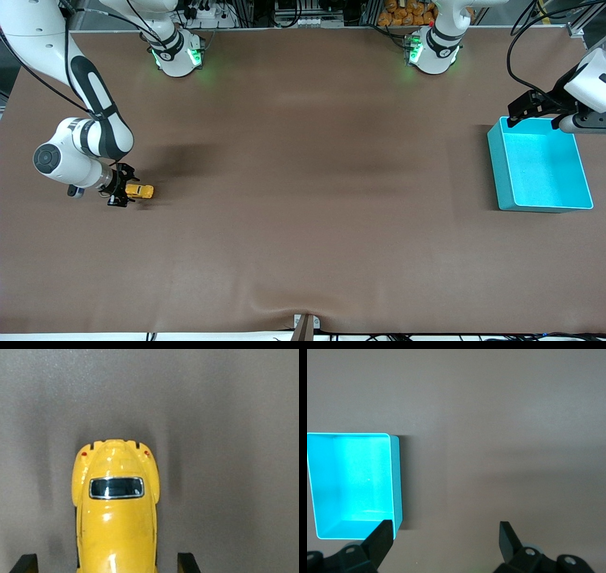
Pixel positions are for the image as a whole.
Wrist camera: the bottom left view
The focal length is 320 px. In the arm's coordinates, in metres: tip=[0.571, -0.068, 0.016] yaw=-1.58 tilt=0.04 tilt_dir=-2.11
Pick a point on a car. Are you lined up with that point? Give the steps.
Car: pixel (115, 533)
Spot straight below the gripper: (108, 563)
Offset right in the picture: about 0.005 m
Offset up in the picture: about 0.018 m
Picture right, in the arm's axes = (cos(yaw), sin(yaw)) = (cos(-1.58), sin(-1.58)) = (-0.009, -1.000)
Picture up, in the arm's axes = (-sin(yaw), cos(yaw)) = (1.000, -0.009)
Move = offset right * picture right + offset up * picture up = 0.005 * (-0.009, -1.000) + 0.018 * (1.000, -0.009) = (0.018, -0.005) m
New position = tip + move = (0.571, -0.068) + (0.018, -0.005) = (0.589, -0.073) m
Distance to move = sqrt(0.018^2 + (-0.005)^2) = 0.019 m
Lined up (within 0.02 m)? 0.019 < 0.02, so yes
